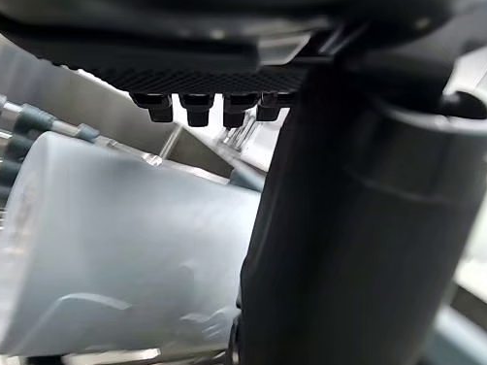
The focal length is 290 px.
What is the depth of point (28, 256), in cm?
10.4
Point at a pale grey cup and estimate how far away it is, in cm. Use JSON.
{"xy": [117, 252], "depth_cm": 11.6}
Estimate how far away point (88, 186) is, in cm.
11.9
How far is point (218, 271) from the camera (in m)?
0.139
